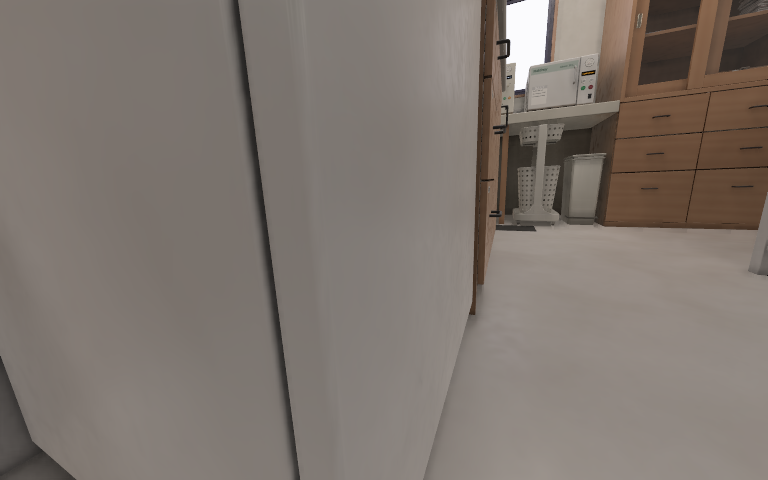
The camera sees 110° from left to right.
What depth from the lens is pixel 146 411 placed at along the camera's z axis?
219 mm

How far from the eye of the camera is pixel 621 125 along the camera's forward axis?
1906 millimetres

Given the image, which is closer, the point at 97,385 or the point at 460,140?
the point at 97,385

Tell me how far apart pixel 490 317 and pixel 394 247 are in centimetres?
69.8

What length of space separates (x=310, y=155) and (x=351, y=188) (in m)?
0.032

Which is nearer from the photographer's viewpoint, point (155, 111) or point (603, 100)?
point (155, 111)

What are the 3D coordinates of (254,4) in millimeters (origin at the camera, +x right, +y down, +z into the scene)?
(-50, -91, 105)

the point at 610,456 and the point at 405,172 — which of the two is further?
the point at 610,456

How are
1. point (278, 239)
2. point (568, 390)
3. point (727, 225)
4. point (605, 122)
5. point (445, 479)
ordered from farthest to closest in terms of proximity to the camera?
point (605, 122) → point (727, 225) → point (568, 390) → point (445, 479) → point (278, 239)

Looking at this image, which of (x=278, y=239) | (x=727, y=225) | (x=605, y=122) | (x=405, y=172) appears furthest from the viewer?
(x=605, y=122)

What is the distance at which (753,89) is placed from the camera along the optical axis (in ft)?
5.357

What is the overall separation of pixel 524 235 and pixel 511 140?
1.398 m

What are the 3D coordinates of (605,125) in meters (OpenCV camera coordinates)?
(1.750, -0.905, 2.145)

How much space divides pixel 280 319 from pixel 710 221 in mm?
2815

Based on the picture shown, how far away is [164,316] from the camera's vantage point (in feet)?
0.579

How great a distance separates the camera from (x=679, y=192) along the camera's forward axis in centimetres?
185.7

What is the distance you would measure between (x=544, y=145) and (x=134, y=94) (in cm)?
244.0

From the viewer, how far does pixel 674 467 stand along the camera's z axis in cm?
37.0

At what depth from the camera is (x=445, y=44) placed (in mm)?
314

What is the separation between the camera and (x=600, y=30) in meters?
2.355

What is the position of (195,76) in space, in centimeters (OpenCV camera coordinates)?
(-8.5, -7.3, 12.2)

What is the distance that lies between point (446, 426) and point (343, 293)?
0.434 meters

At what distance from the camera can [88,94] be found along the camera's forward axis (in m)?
0.159
